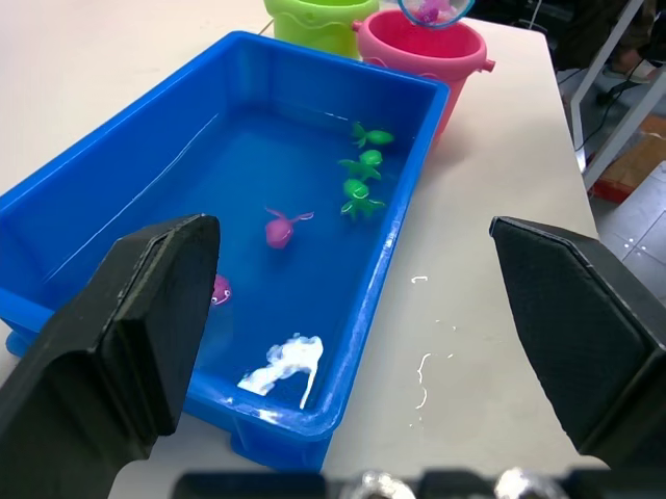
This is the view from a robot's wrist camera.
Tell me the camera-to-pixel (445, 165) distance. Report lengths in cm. 38
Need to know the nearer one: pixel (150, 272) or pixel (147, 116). pixel (150, 272)
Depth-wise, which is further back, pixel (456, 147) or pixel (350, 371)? pixel (456, 147)
